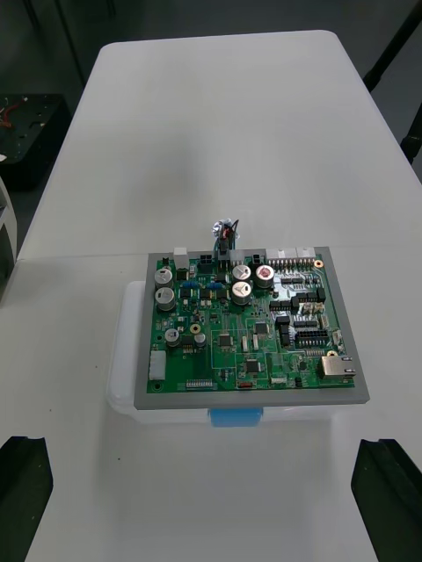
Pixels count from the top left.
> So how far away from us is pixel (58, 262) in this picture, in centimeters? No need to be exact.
55 centimeters
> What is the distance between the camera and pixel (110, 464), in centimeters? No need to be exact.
38 centimeters
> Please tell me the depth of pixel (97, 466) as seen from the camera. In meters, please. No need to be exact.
0.38 meters
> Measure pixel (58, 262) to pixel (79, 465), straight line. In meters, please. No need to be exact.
0.31 meters
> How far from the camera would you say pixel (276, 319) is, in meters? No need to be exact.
0.32 meters
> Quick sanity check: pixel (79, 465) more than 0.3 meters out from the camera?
yes
